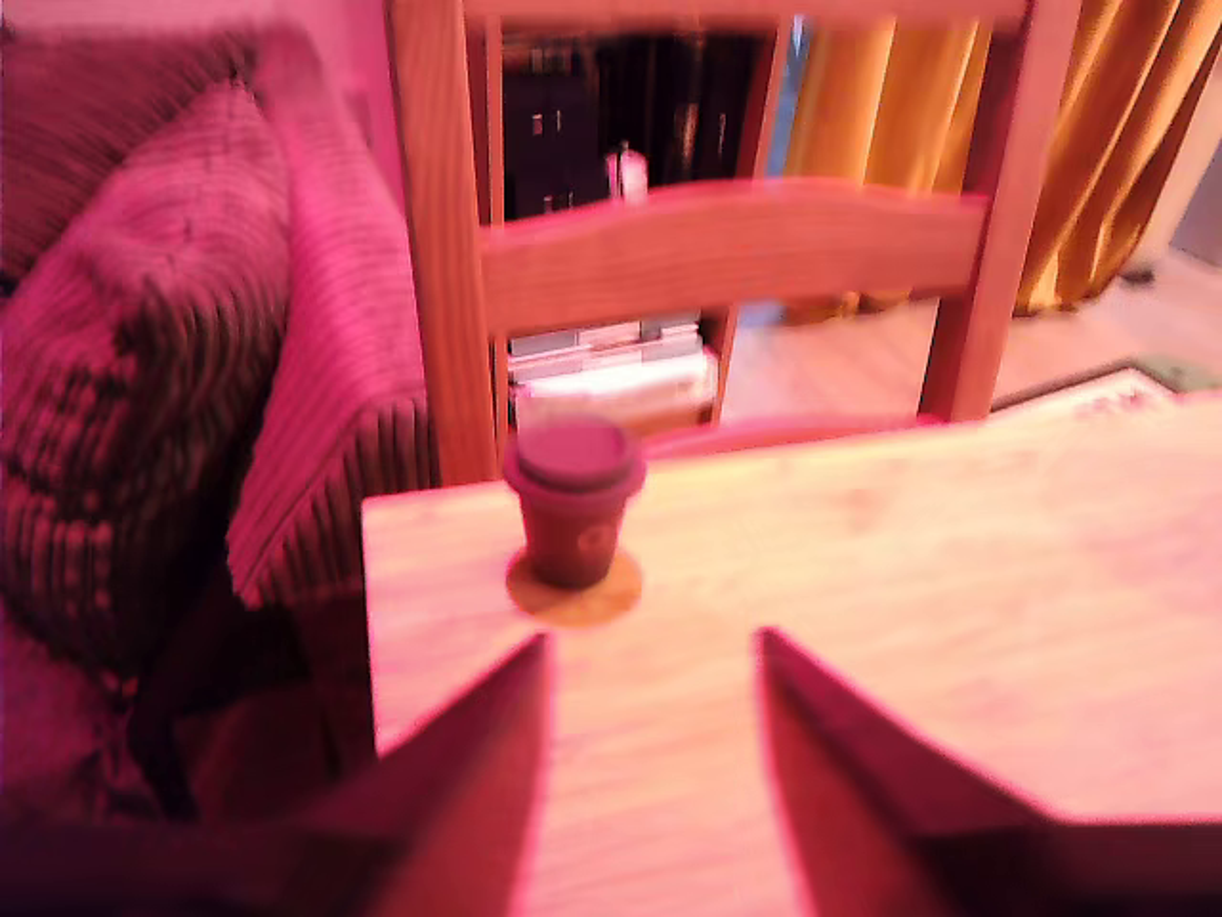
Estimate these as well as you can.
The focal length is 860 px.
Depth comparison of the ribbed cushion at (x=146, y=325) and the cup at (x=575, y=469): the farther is the ribbed cushion.
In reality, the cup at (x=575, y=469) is 3.2cm wide.
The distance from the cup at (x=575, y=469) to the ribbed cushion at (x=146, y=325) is 41.6cm.
